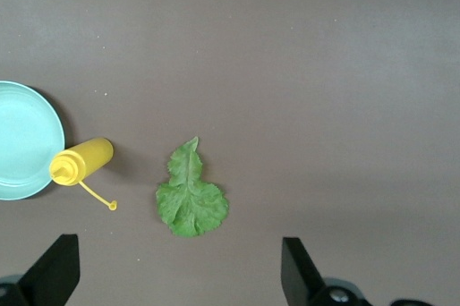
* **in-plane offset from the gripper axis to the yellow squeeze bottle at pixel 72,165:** left: 158 millimeters and down: 33 millimeters
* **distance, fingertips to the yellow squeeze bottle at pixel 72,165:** 320 millimeters
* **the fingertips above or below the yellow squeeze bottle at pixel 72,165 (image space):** below
